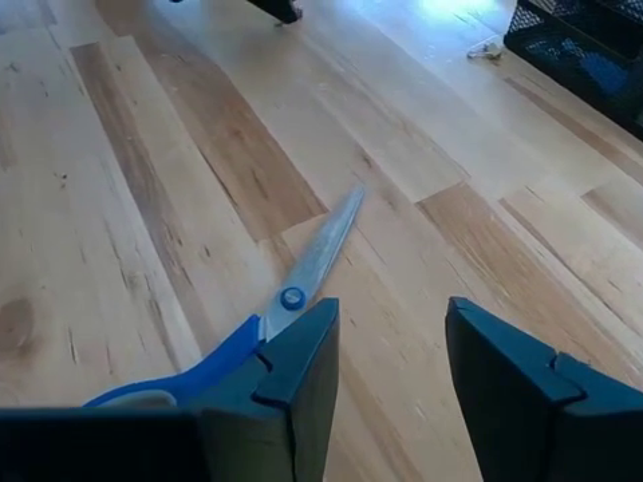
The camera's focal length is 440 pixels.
**In terms of distance from the camera, does the point at [197, 338] exceed the point at [106, 248]?**
No.

**what depth is the point at [515, 20] at**
Roughly 0.330 m.

**Range to the point at [126, 91]?**
Roughly 0.303 m.

**distance the point at [106, 248] and the point at [126, 91]**
Roughly 0.132 m.

**So how far is the point at [515, 20] from the point at [500, 50]?**
Roughly 0.023 m.

